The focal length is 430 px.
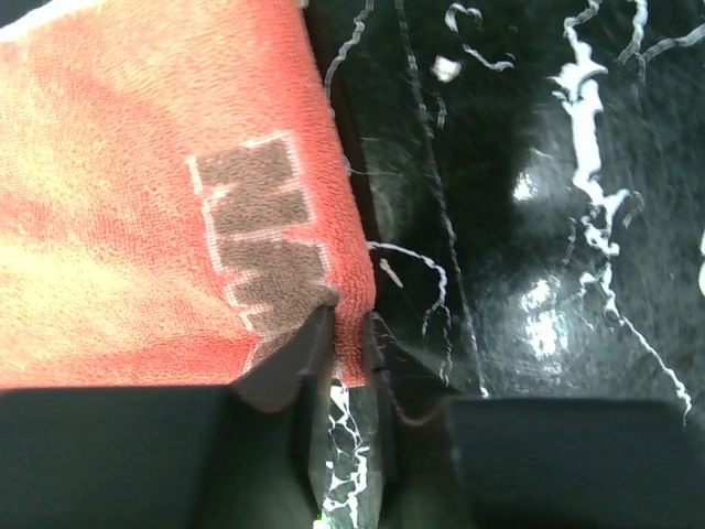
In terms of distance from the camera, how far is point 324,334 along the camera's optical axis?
0.12m

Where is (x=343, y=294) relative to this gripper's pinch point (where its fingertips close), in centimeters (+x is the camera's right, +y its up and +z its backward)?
(-0.2, 1.1, 1.1)

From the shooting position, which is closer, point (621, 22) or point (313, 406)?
point (313, 406)

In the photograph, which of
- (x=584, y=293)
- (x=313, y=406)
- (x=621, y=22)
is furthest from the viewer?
(x=584, y=293)

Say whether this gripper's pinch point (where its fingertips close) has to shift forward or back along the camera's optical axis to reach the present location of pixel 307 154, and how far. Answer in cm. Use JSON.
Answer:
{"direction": "back", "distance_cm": 2.0}

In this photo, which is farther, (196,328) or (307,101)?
(196,328)

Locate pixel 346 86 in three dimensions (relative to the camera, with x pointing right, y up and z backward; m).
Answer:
(-0.002, 0.056, -0.133)

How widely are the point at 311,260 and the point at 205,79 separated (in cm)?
6.3

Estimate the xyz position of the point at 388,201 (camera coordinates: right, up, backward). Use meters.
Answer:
(0.011, 0.022, -0.139)

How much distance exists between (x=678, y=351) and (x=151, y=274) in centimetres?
17.0

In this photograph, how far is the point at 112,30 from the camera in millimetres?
132

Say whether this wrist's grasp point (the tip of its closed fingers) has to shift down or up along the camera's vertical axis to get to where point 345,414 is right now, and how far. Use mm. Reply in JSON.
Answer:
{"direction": "down", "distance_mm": 37}

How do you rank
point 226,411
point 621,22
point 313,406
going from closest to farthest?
1. point 226,411
2. point 313,406
3. point 621,22

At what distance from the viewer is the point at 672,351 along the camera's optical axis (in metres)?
0.13

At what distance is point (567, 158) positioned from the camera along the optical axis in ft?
0.41

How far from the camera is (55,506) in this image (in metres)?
0.03

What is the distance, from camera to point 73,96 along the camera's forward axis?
0.14 meters

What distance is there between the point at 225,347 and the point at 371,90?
0.10 meters

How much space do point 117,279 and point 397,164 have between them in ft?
0.34

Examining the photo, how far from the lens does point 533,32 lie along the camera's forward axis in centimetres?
11.7

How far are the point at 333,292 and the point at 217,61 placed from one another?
78 mm

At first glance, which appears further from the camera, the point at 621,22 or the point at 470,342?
the point at 470,342

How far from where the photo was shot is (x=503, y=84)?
122mm

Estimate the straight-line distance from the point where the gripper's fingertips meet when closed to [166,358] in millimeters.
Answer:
67

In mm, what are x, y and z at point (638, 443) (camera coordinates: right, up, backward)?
(21, -13, -32)

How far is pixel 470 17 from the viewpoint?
0.392ft

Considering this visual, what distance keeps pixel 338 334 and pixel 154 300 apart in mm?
65
